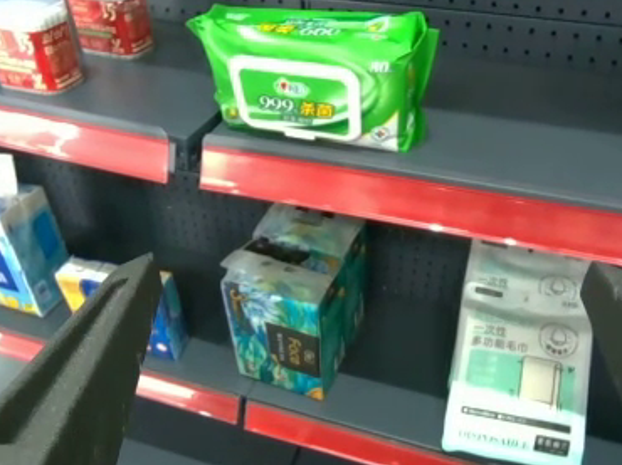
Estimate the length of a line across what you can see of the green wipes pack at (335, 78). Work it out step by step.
Real size: about 18.4 cm
Opposite edges: (214, 74), (427, 82)
Apparent size = sqrt((427 - 214)^2 + (82 - 74)^2) = 213 px
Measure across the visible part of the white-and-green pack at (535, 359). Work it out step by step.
Real size: about 17.2 cm
Opposite edges: (456, 349), (589, 367)
Apparent size = sqrt((589 - 456)^2 + (367 - 349)^2) = 134 px
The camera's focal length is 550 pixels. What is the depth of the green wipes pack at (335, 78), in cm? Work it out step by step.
Distance = focal length * real size / apparent size = 550 * 18.4 / 213 = 47.5 cm
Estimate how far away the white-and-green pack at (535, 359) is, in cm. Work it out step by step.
Distance = focal length * real size / apparent size = 550 * 17.2 / 134 = 70.6 cm
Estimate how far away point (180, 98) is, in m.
0.553
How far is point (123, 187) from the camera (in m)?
0.924
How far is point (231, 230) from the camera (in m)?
0.911
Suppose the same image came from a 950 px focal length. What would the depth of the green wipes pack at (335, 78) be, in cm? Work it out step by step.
Distance = focal length * real size / apparent size = 950 * 18.4 / 213 = 82.1 cm
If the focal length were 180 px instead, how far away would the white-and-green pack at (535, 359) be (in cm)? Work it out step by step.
Distance = focal length * real size / apparent size = 180 * 17.2 / 134 = 23.1 cm
